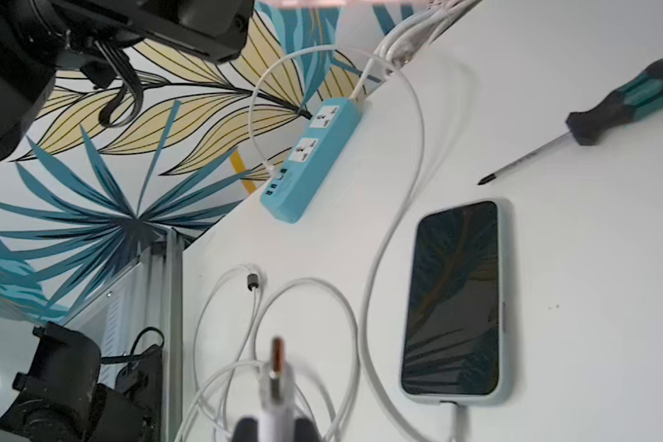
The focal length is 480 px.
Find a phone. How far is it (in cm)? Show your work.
Location: (455, 348)
Opposite edges: (451, 208), (455, 401)
Size in pixels = √((455 - 451)² + (401 - 208)²) = 193 px
Physical size ≈ 14.5 cm
Distance from the camera = focal length × physical size / size in pixels = 480 × 14.5 / 193 = 36.1 cm
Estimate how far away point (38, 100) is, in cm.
25.0
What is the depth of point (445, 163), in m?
0.456
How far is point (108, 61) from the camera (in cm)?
24.3
